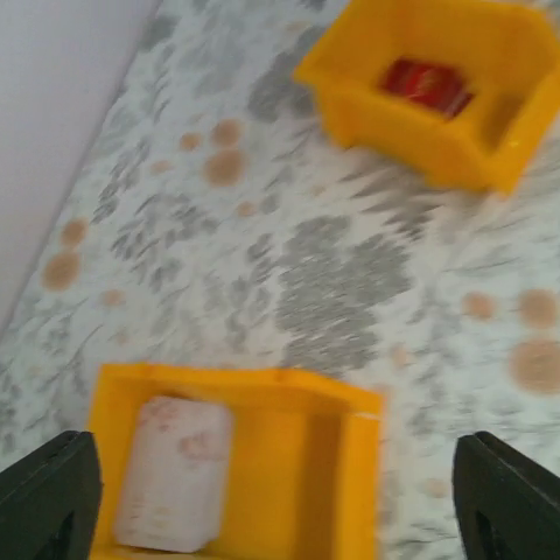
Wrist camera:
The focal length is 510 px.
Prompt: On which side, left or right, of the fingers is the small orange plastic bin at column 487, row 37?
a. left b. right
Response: b

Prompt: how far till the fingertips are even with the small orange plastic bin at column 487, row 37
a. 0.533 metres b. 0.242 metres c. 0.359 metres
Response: c

